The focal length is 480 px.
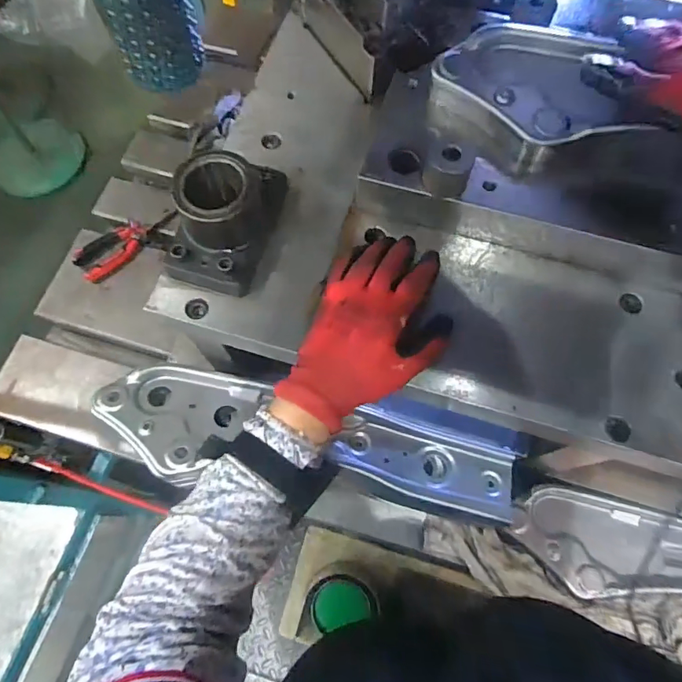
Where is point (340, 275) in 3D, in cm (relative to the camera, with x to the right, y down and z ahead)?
(0.0, -5.7, 41.7)

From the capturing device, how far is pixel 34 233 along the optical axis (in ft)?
7.269

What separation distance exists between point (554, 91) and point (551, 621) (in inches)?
16.52

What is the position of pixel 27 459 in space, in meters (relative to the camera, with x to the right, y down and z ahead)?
(-0.483, 0.182, 0.740)

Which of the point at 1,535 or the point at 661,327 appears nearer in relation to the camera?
the point at 661,327

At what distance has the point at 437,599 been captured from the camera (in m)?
0.591

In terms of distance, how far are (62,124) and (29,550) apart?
2.060 meters

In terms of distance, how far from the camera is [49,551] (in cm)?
91.9

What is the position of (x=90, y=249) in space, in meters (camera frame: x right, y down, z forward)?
(-0.375, -0.137, 0.718)

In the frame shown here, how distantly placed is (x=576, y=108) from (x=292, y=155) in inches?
10.64

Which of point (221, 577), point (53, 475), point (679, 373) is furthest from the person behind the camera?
point (53, 475)

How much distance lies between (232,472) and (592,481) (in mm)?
474

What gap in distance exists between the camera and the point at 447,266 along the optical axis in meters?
0.468

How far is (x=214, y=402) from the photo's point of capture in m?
0.528

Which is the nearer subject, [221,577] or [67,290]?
[221,577]

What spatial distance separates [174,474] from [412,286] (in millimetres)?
296

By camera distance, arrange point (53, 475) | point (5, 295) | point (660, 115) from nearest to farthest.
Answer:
point (660, 115) → point (53, 475) → point (5, 295)

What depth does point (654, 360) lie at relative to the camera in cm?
43.2

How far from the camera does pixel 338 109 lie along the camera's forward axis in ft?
1.734

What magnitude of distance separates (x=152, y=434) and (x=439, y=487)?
0.303 m

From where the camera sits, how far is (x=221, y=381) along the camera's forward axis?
21.05 inches

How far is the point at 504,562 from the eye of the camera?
1.773 ft

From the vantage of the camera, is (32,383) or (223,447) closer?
(223,447)
